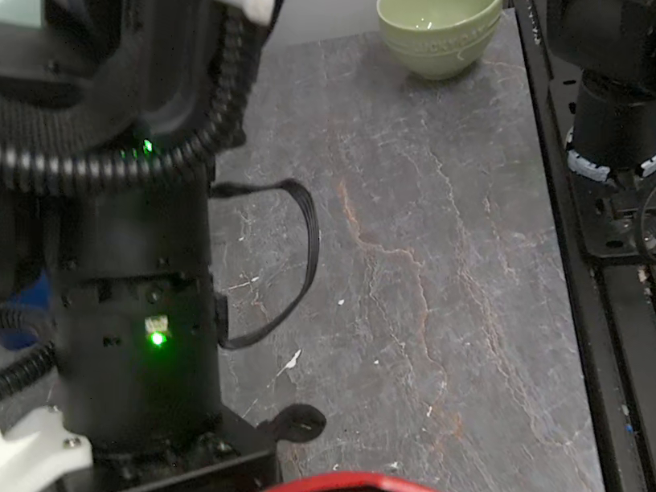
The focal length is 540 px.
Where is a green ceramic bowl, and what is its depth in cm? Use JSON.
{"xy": [439, 8], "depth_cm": 54.3}
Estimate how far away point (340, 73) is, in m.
0.578
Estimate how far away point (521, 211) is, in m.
0.416
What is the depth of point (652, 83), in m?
0.341
